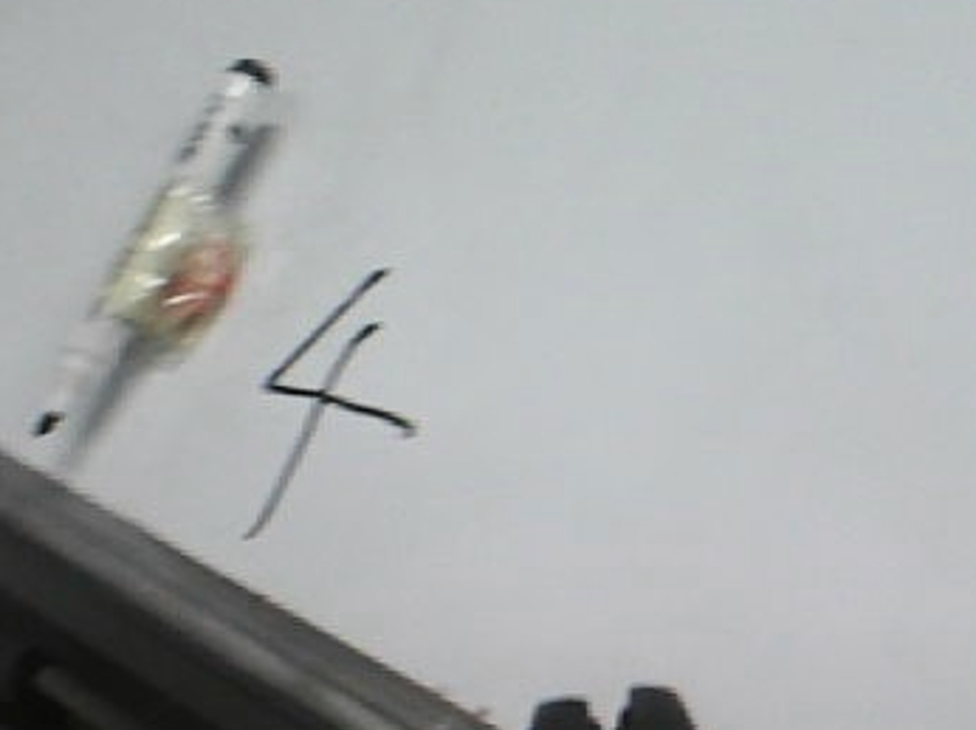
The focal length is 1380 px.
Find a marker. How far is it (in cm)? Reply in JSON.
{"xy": [173, 277], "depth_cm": 42.5}
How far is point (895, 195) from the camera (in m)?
0.346
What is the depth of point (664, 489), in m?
0.341
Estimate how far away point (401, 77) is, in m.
0.441
